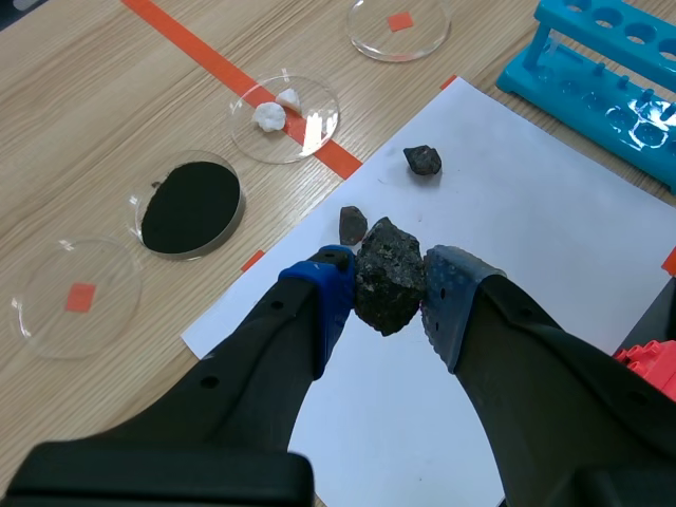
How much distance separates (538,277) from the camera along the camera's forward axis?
0.908 feet

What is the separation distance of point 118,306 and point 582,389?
0.30 metres

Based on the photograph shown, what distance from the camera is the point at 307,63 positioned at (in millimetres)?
365

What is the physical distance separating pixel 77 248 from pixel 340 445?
243 millimetres

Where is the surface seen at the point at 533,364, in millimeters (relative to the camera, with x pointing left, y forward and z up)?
(-40, 87, -22)

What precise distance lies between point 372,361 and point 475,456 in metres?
0.08

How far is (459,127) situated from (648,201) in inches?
5.62

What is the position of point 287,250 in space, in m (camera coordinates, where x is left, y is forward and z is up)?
(0.039, 0.298, 0.007)

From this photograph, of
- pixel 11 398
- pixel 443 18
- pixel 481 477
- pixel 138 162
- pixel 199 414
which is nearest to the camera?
pixel 199 414

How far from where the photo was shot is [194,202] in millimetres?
316

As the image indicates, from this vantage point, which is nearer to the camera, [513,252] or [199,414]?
[199,414]

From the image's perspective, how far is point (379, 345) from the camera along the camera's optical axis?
26.8 cm

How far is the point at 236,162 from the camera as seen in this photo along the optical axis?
1.090ft

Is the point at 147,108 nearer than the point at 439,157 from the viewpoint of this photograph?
No

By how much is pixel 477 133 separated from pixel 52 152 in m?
0.36

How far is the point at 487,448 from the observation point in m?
0.24

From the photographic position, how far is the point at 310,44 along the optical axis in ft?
1.22

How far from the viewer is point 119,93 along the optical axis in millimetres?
371

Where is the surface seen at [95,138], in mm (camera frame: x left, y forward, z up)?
(212, 354, 105)

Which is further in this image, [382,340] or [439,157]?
[439,157]

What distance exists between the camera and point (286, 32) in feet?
1.25

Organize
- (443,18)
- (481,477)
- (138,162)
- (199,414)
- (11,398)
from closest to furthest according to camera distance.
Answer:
(199,414)
(481,477)
(11,398)
(138,162)
(443,18)

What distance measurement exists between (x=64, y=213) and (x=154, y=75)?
149mm
